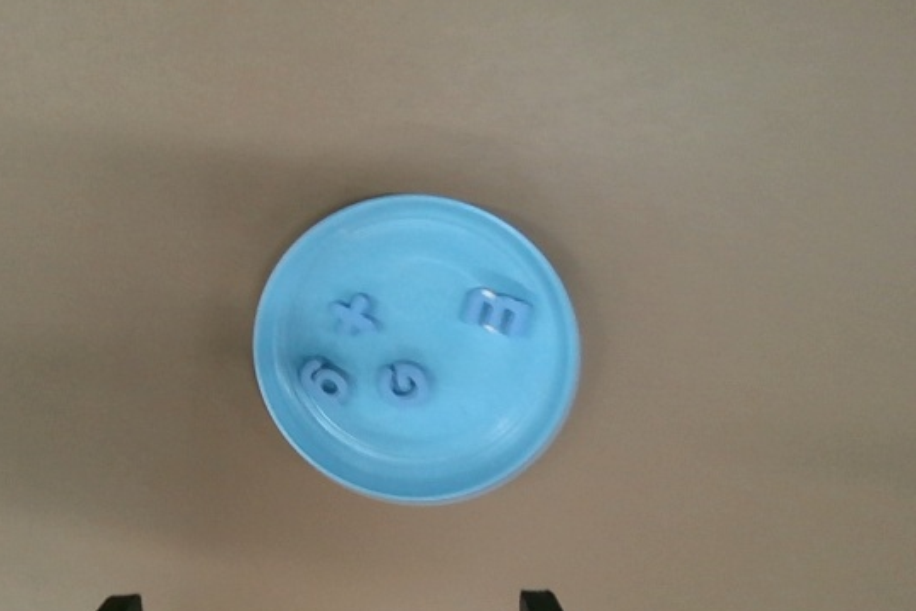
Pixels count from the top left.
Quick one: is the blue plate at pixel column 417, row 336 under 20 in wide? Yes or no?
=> yes
